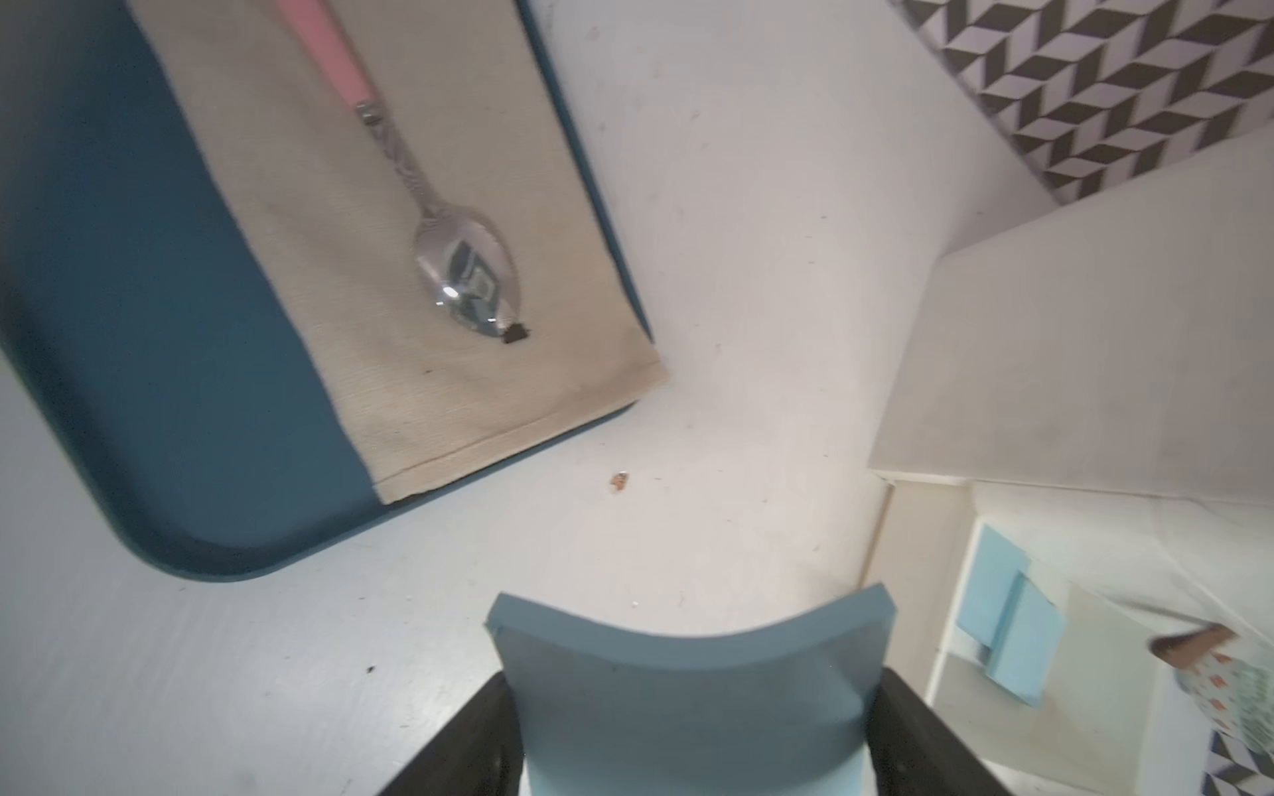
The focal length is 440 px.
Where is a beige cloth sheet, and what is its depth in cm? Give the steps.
Location: (444, 399)
Edge pixels: (256, 255), (559, 124)
Apparent size = √((559 − 256)² + (255 − 124)²) = 330 px
Real size ≈ 15.0 cm
Distance = focal length × real size ÷ apparent size = 440 × 15.0 ÷ 330 = 20.0 cm
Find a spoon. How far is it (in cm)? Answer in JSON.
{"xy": [462, 255], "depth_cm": 21.5}
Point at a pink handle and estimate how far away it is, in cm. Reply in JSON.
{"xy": [312, 20], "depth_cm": 19.2}
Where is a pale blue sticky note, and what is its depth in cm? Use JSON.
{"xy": [1032, 625], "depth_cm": 36.9}
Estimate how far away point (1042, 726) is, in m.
0.375
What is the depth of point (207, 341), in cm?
18.8
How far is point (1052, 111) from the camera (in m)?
0.370
